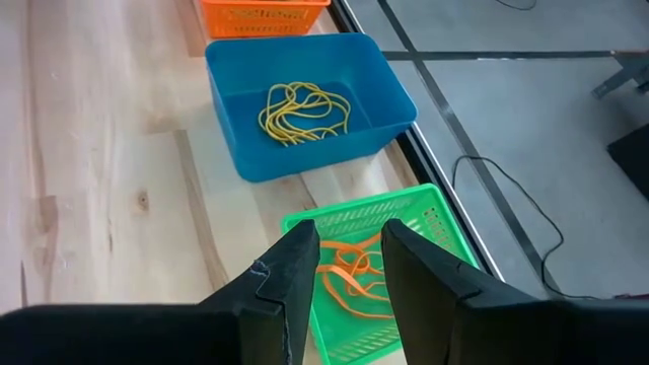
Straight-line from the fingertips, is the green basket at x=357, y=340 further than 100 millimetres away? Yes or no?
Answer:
Yes.
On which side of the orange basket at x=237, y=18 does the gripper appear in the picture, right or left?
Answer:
Right.
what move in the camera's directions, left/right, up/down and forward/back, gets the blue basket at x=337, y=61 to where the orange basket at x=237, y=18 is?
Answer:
113 millimetres to the left, 43 millimetres up, 15 millimetres back.
